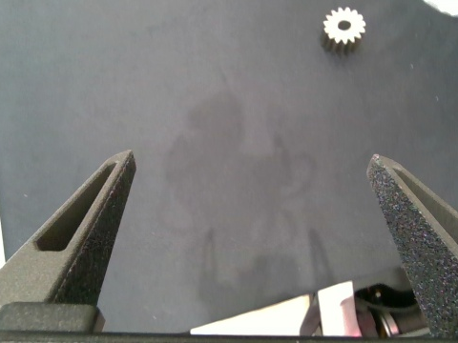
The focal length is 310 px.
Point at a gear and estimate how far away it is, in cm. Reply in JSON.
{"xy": [343, 24], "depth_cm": 33.4}
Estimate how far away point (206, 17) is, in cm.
37.8
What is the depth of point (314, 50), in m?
0.353
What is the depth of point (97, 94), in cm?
37.1
